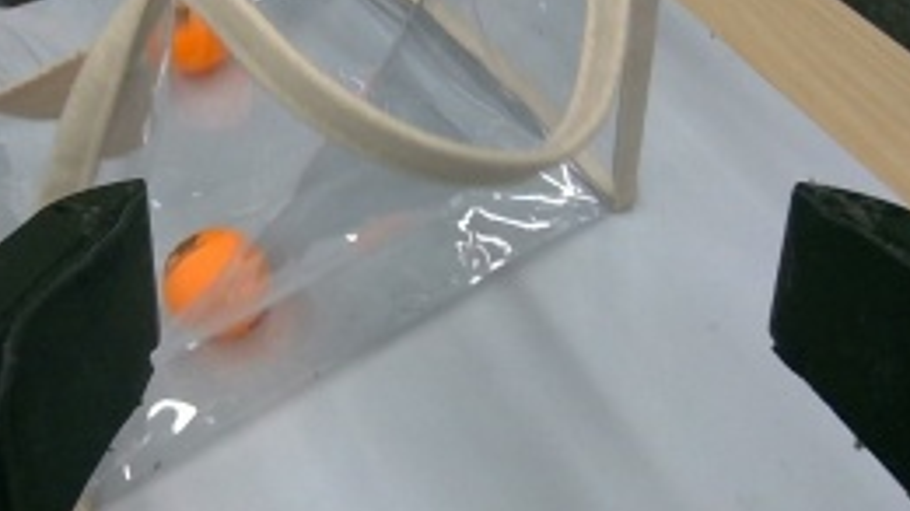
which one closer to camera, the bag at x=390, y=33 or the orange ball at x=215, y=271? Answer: the orange ball
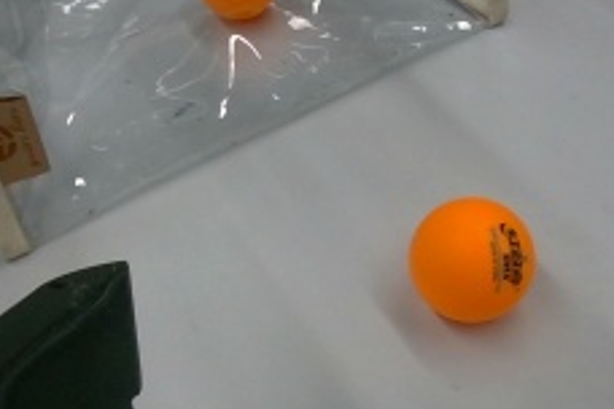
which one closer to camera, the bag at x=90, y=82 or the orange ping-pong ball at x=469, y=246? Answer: the orange ping-pong ball
